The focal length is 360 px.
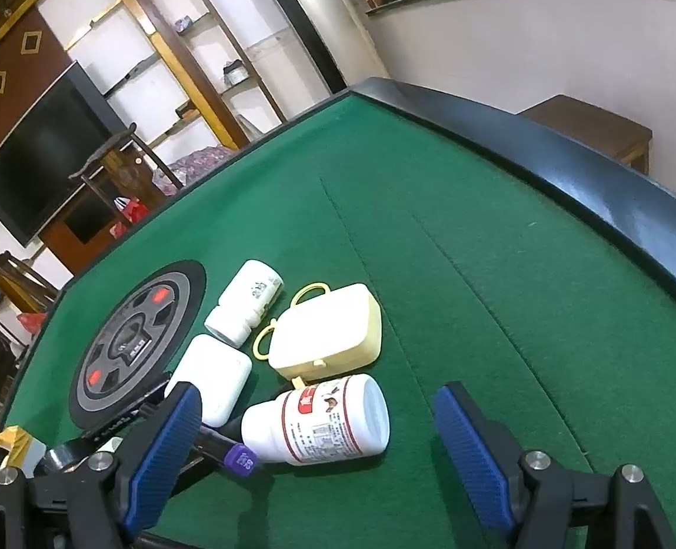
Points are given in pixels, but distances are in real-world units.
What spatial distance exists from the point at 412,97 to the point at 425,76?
1438mm

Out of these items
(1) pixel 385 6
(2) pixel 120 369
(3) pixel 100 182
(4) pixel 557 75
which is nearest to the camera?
(2) pixel 120 369

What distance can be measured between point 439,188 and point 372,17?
6.448 ft

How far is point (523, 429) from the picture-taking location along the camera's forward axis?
12.3cm

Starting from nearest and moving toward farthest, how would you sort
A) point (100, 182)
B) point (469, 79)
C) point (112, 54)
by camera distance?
point (469, 79) → point (112, 54) → point (100, 182)

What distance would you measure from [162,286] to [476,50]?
1.36m

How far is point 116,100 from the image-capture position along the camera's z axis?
70.26 inches

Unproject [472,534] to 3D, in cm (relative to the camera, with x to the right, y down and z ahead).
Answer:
(5.2, 9.6, 10.2)

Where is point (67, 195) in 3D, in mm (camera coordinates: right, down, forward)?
(-1806, -551, 1888)

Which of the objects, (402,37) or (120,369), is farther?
(402,37)

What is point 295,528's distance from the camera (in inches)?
5.25

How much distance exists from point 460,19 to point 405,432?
1470 millimetres

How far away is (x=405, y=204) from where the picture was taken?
0.905 feet

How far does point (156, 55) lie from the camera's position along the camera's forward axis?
171.2 centimetres

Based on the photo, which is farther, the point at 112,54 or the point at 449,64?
the point at 112,54

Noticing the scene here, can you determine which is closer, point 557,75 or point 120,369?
point 120,369

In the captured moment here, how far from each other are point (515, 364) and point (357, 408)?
0.247 feet

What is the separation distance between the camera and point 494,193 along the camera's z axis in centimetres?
23.4

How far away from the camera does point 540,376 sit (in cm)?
13.5

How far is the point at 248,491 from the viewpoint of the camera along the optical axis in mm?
157

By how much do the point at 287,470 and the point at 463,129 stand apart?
308mm

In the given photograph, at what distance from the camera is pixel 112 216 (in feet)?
7.03

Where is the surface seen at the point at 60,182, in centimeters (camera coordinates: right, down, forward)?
(-183.1, -63.3, 182.3)
